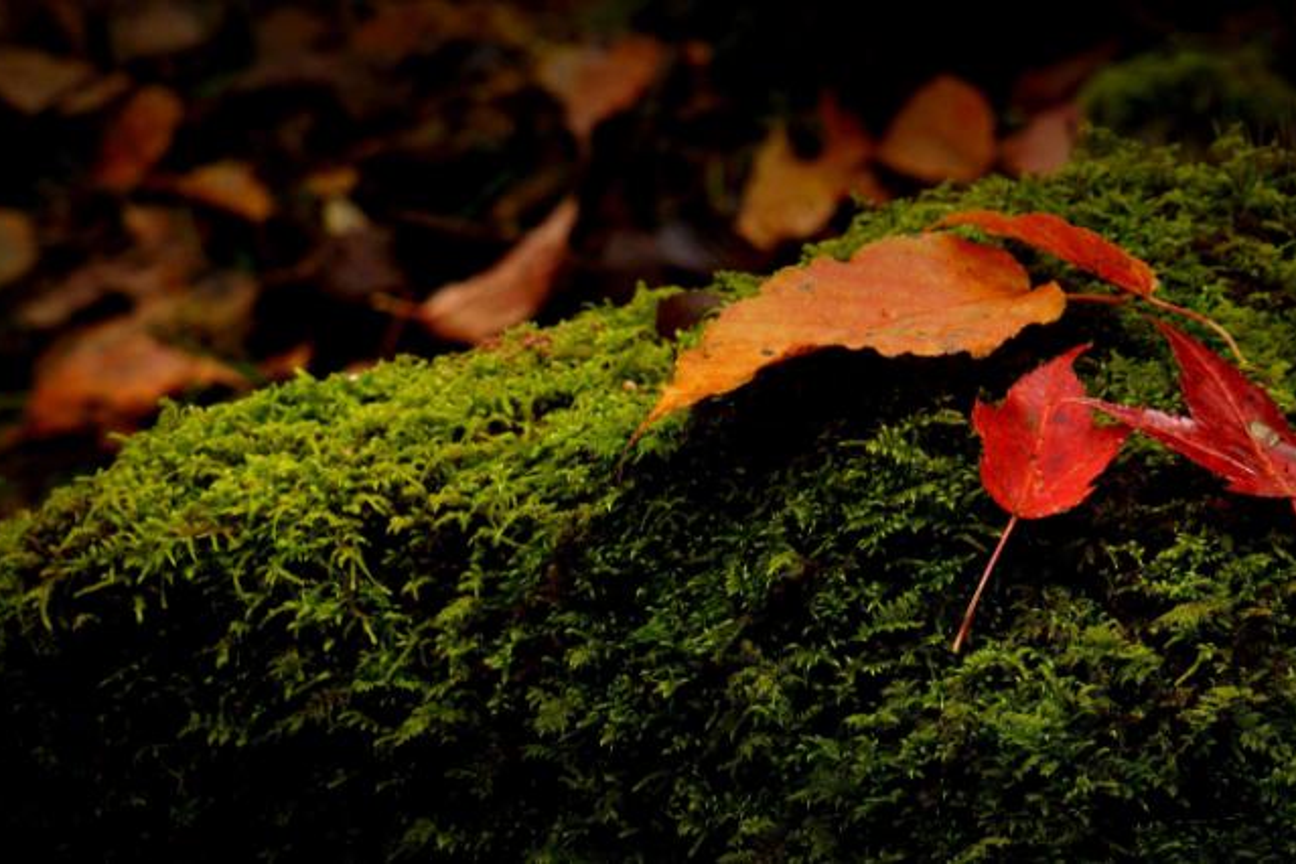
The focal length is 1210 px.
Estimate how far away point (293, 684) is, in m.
0.262
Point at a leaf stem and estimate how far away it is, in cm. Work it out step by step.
Position in the image: (1167, 309)
Opposite edges: (1065, 295), (1250, 364)
Size in pixels = √((1250 − 1065)² + (364 − 295)²) = 197 px
True size ≈ 4.2 cm
Depth = focal length × true size ÷ size in pixels = 1210 × 4.2 ÷ 197 = 25.8 cm
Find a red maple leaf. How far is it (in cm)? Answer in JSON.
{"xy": [1252, 445], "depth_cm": 24.1}
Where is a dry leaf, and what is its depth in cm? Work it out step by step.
Position in the image: (867, 311)
Opposite edges: (680, 355), (1053, 286)
Size in pixels = √((1053 − 680)² + (355 − 286)²) = 379 px
True size ≈ 8.2 cm
Depth = focal length × true size ÷ size in pixels = 1210 × 8.2 ÷ 379 = 26.2 cm
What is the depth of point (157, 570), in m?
0.267
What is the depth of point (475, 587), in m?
0.261
